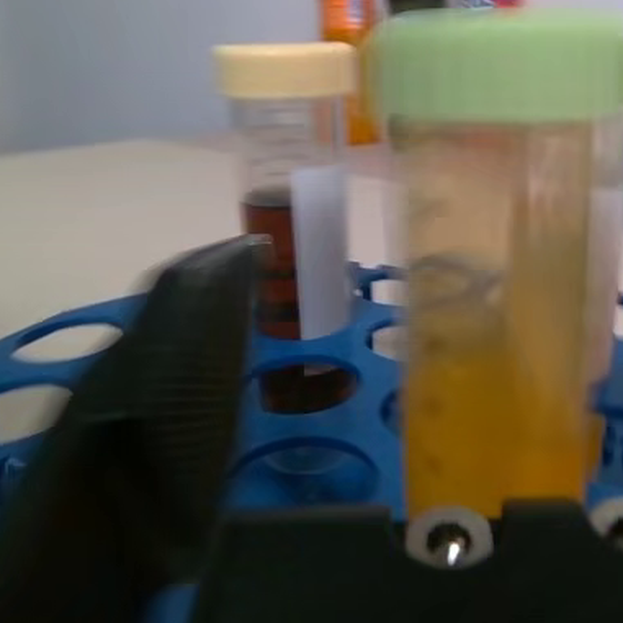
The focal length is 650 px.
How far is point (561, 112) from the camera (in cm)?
7.3
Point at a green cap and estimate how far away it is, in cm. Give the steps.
Pixel: (453, 64)
Edges: (511, 10), (511, 121)
Apparent span = 121 - 10 = 111 px
Real span ≈ 1.3 cm
Distance = focal length * real span / apparent span = 650 * 1.3 / 111 = 7.6 cm
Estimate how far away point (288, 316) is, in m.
0.171
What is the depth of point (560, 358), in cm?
8.5
